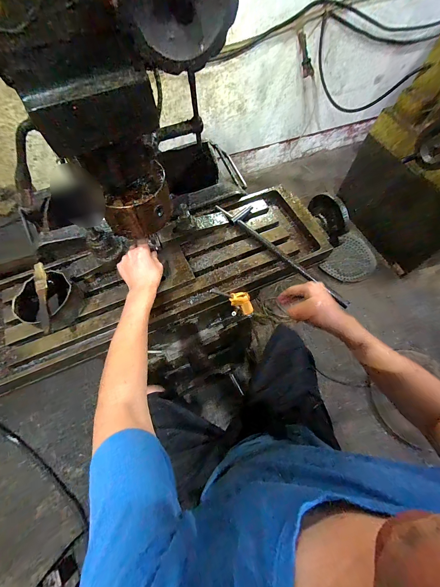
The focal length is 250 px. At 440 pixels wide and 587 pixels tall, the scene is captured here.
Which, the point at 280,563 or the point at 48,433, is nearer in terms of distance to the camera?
the point at 280,563

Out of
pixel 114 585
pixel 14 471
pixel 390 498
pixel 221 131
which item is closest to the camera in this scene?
pixel 114 585

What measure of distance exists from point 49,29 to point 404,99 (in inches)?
64.80

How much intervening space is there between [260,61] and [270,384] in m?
1.684

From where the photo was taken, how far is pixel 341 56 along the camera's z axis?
152.8cm

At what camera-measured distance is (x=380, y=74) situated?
165.2 cm

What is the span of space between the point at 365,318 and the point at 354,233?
62.1 cm

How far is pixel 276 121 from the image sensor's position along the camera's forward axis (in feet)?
5.636

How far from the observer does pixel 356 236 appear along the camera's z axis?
167.9cm

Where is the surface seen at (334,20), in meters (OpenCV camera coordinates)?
(0.611, -1.448, 1.320)

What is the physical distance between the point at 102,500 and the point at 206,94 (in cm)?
176.7

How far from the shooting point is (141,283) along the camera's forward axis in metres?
0.447

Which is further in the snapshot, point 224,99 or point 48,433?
point 224,99

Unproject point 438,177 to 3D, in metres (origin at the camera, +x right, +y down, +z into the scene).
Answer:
(1.015, -0.539, 1.154)

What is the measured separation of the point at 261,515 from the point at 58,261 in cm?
60.7

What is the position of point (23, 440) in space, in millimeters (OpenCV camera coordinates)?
(-930, 695, 1174)

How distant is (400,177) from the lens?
1.467 m

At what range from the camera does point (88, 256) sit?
552 mm

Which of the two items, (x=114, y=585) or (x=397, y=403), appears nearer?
(x=114, y=585)

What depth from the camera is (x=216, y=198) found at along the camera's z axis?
64.9cm

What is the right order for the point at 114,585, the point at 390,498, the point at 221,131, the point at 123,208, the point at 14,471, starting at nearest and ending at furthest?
the point at 114,585 → the point at 390,498 → the point at 123,208 → the point at 14,471 → the point at 221,131

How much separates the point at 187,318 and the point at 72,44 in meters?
0.439

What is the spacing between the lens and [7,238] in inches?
51.31
